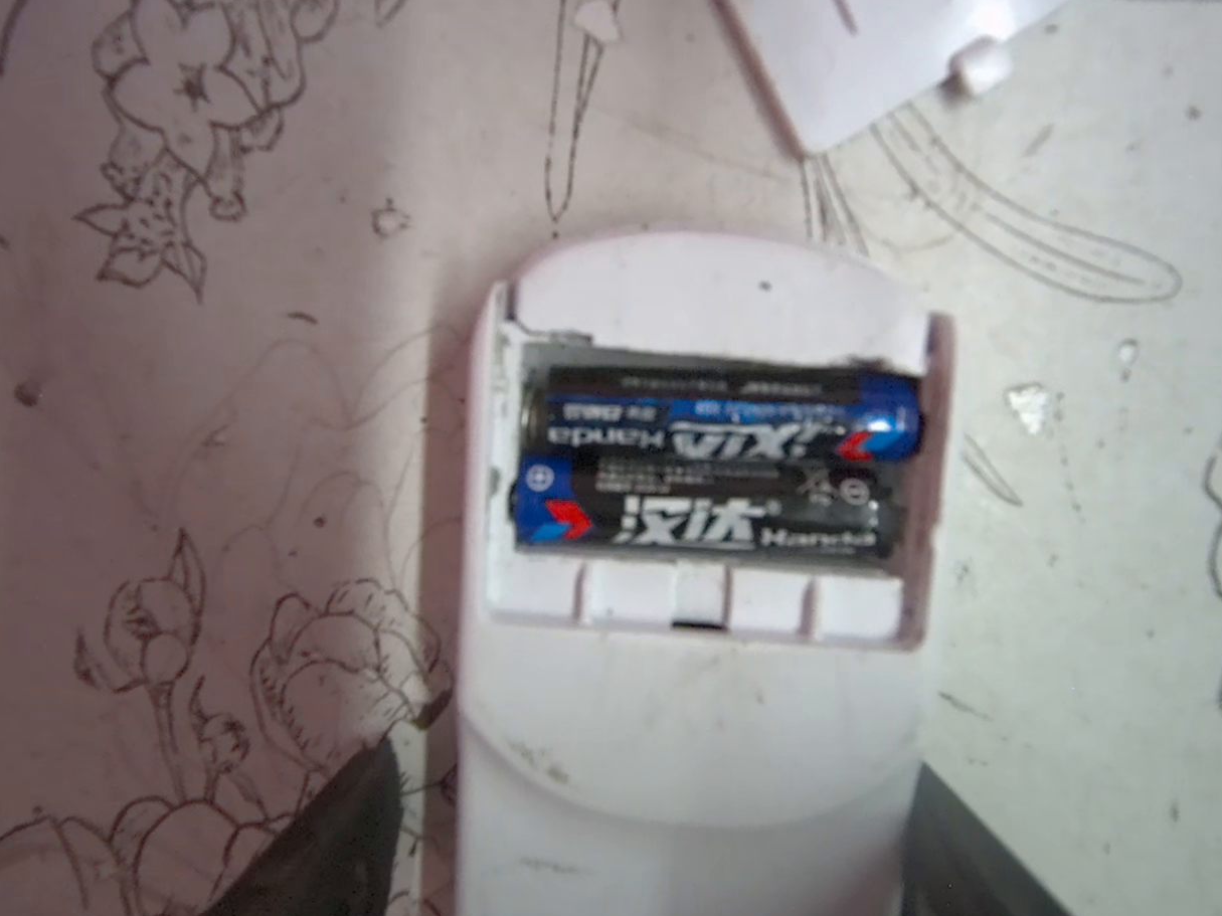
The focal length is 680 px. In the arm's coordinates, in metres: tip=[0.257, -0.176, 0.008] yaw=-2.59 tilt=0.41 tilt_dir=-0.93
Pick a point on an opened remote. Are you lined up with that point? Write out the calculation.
Opened remote: pixel (690, 812)
Where the gripper would land: (630, 801)
Gap right in the image ≈ 0.008 m
Gap up in the image ≈ 0.009 m
Image right, in the arm's axes = (cos(yaw), sin(yaw)) = (cos(-2.59), sin(-2.59)) = (-0.852, -0.524)
Image up, in the arm's axes = (-sin(yaw), cos(yaw)) = (0.524, -0.852)
Move = gap right × image right + gap up × image up = 0.008 × (-0.852, -0.524) + 0.009 × (0.524, -0.852) = (-0.002, -0.012) m
Goal = tip + move = (0.257, -0.176) + (-0.002, -0.012) = (0.255, -0.188) m
Distance to move = √((-0.002)² + (-0.012)²) = 0.012 m
Lined up (within 0.02 m)? 0.012 < 0.02, so yes
